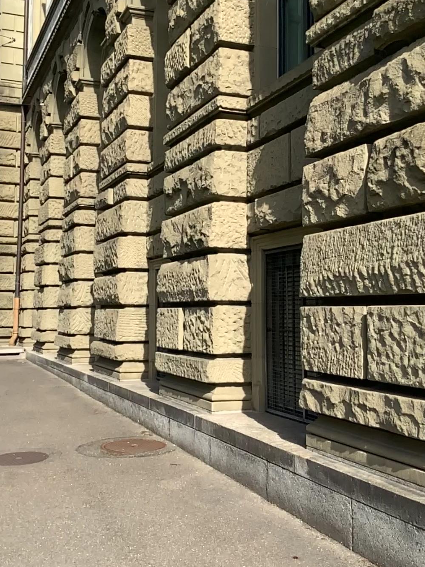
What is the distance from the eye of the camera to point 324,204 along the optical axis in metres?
4.63

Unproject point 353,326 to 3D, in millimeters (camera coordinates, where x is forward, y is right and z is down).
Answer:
(4265, 867, 262)

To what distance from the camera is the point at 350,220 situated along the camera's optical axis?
14.3 feet

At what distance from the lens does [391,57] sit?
408 cm

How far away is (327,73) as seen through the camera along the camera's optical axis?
4.74 m

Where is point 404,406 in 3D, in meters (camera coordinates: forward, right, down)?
(3.86, 1.06, 0.68)

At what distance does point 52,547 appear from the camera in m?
3.93

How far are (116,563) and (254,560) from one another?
75 centimetres

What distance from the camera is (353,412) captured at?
170 inches

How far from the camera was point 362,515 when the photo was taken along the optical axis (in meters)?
3.97

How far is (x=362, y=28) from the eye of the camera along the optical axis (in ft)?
14.4

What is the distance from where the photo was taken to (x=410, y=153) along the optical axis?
381cm

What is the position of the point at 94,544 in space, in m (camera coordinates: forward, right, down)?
(3.99, -0.69, 1.51)
